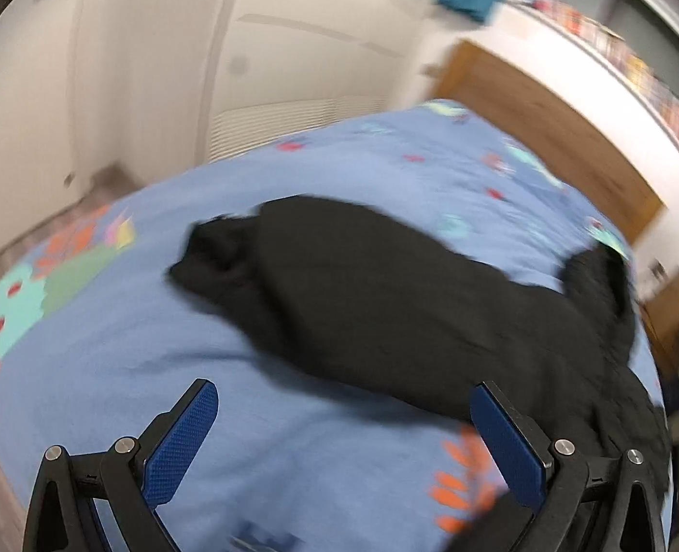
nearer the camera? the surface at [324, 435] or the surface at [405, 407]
the surface at [324, 435]
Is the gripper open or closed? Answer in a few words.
It is open.
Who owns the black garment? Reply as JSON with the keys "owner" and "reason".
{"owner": null, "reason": "The photo doesn't show who owns the garment."}
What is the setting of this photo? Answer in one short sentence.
It is a bedroom, with a bed covered in patterned blue bedding.
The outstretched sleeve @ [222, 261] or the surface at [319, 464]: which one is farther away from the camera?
the outstretched sleeve @ [222, 261]
